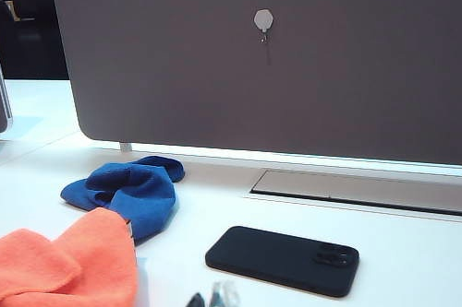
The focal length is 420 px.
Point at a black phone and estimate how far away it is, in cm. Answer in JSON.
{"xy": [291, 261], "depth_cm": 46.1}
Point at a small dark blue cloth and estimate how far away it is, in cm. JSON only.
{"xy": [135, 189], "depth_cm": 60.9}
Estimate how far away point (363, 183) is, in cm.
66.2
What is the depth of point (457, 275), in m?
0.440
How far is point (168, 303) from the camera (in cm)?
41.9
